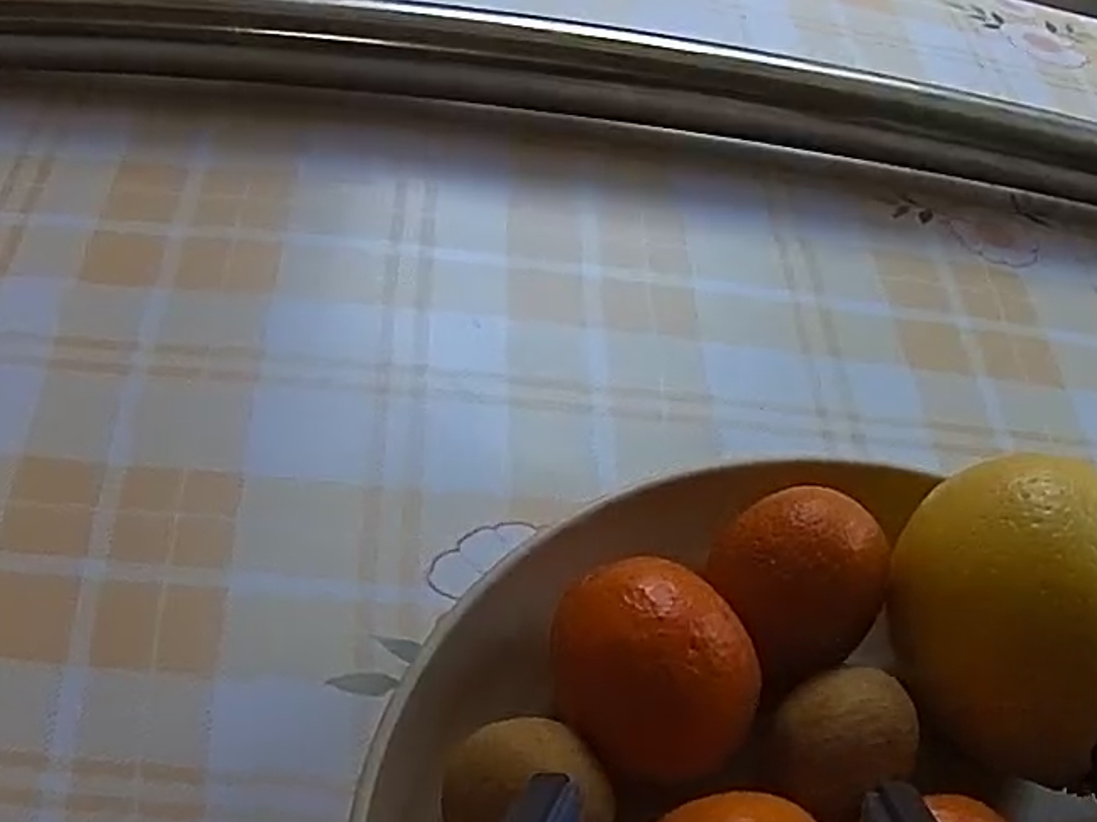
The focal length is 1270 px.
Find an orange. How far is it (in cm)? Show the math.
Location: (650, 650)
Edge pixels: (570, 587), (734, 751)
Size in pixels = √((734 - 570)² + (751 - 587)²) = 232 px
Physical size ≈ 3.9 cm
Distance = focal length · physical size / size in pixels = 1270 · 3.9 / 232 = 21.3 cm
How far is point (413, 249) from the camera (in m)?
0.31
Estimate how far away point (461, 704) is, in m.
0.20
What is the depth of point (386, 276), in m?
0.30
